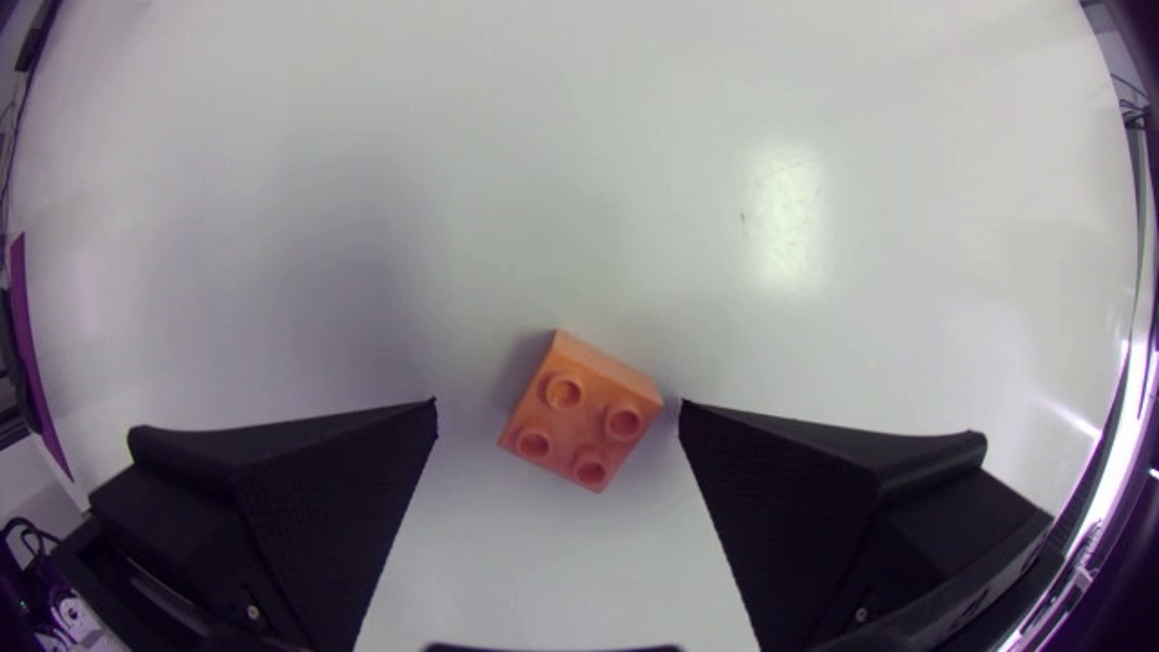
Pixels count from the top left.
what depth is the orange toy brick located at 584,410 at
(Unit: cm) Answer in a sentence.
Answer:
That's 9.8 cm.
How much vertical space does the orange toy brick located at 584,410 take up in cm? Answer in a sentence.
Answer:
I'd say 2.2 cm.
